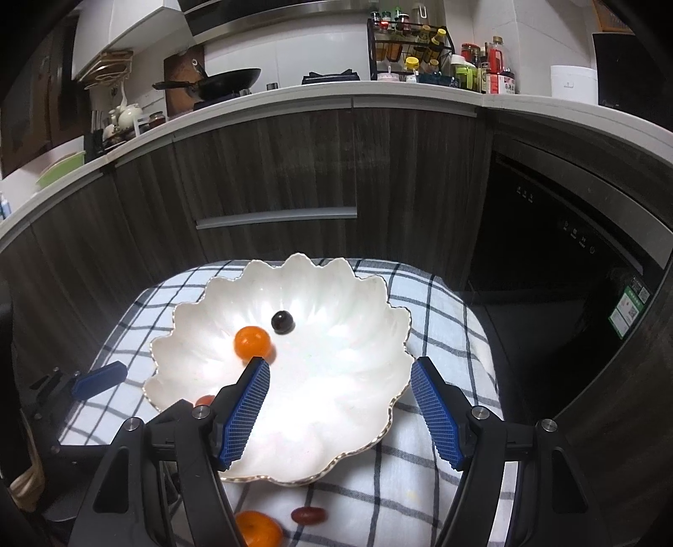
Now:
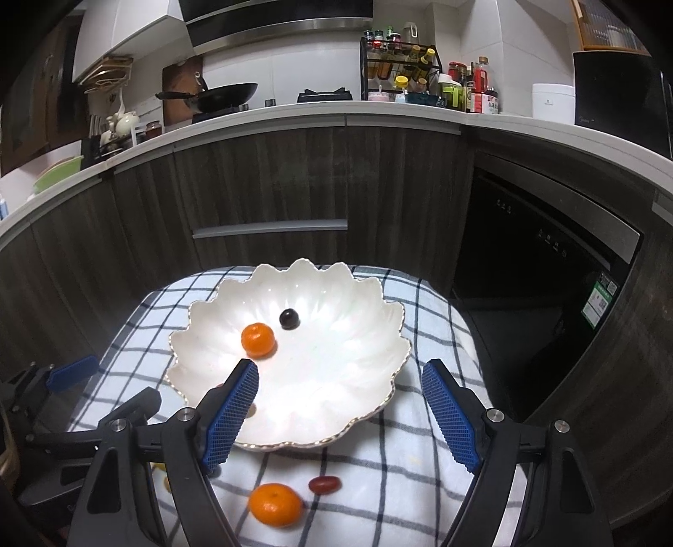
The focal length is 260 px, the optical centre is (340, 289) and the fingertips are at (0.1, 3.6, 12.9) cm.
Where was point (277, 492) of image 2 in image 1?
[254, 522]
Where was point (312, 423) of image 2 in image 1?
[299, 449]
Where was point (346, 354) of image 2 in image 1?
[343, 365]
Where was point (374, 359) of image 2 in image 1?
[374, 374]
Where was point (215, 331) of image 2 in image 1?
[202, 336]
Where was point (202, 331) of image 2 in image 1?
[187, 336]
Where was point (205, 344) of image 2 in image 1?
[190, 350]
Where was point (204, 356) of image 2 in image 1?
[189, 363]
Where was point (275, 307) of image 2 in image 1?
[268, 308]
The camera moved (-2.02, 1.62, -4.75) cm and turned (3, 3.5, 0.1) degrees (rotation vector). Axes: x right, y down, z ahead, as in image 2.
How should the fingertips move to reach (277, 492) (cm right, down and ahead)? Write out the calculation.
Same point in image 1: (254, 522)
Lens distortion: too large to triangulate
Depth ≈ 16.3 cm
Right of the camera ≈ -5.3 cm
Down from the camera ≈ 16.9 cm
From the fingertips = (right, down, depth) - fingertips = (-5.3, 16.9, 16.3) - (0.1, 3.6, 12.9) = (-5.4, 13.3, 3.4) cm
Between the fingers? no
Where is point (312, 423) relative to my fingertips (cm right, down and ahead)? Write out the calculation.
Same point in image 1: (299, 449)
Lens distortion: too large to triangulate
Depth ≈ 24.1 cm
Right of the camera ≈ -2.9 cm
Down from the camera ≈ 13.7 cm
From the fingertips = (right, down, depth) - fingertips = (-2.9, 13.7, 24.1) - (0.1, 3.6, 12.9) = (-3.0, 10.1, 11.2) cm
Between the fingers? no
